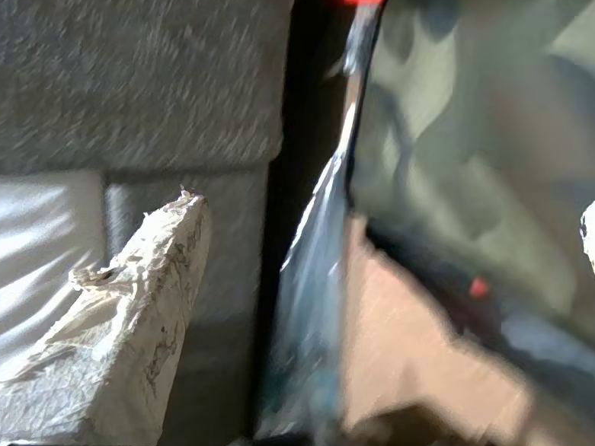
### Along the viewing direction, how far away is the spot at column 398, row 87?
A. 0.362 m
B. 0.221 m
A.

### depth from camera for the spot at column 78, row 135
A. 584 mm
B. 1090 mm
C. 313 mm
A.

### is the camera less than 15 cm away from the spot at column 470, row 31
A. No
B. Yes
A.

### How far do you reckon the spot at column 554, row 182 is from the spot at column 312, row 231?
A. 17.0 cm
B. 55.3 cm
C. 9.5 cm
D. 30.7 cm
B.

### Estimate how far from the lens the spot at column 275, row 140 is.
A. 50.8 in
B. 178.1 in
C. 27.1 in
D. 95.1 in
C.

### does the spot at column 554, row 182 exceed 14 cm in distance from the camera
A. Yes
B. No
A.

